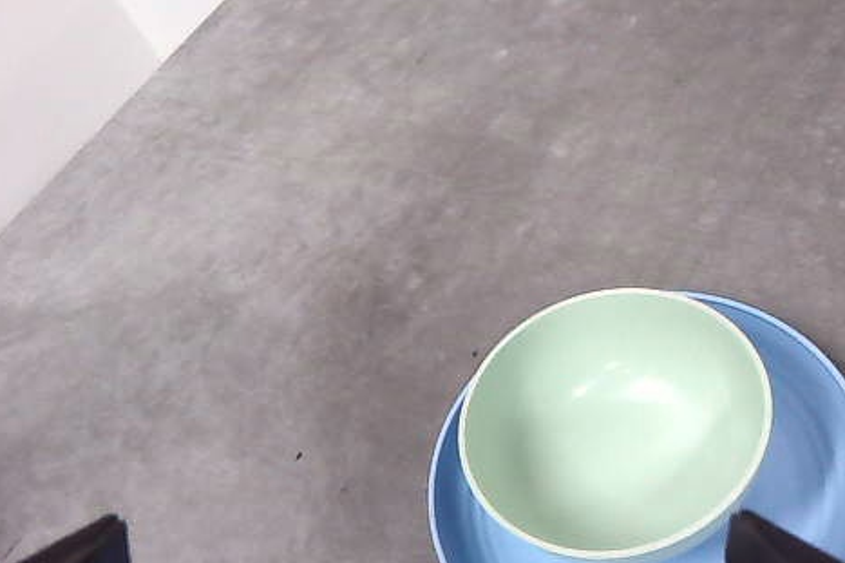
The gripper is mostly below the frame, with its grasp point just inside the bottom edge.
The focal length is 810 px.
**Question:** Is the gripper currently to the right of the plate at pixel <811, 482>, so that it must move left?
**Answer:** No.

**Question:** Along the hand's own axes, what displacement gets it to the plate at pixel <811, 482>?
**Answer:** Right 16.9 centimeters / down 11.6 centimeters / forward 21.0 centimeters.

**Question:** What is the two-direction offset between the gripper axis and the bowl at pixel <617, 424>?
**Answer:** Right 9.5 centimeters / down 11.4 centimeters.

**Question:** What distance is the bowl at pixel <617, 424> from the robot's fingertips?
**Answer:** 30.2 centimeters.

